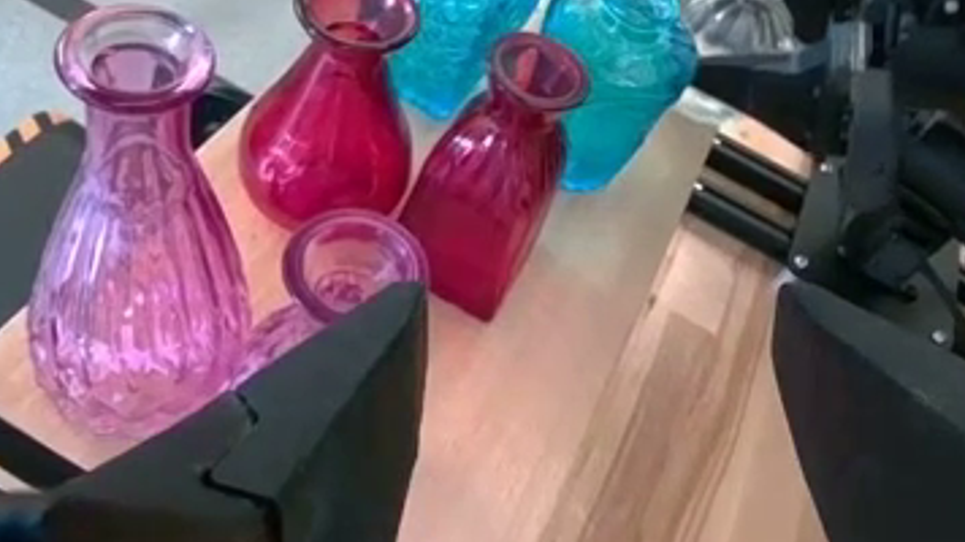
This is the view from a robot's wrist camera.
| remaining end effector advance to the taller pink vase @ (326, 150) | 0.213m. |
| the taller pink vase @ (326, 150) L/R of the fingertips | Left. |
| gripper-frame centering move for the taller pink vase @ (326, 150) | 0.088m to the left, 0.049m down. |
